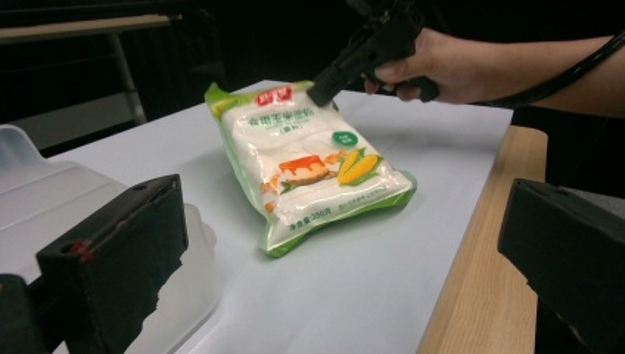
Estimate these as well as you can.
What is the distance between the camera and the surface at [336, 180]? A rough figure will do. Use a full sentence.
The scene depth at the surface at [336, 180] is 0.28 m.
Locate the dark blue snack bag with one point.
This photo doesn't show any dark blue snack bag.
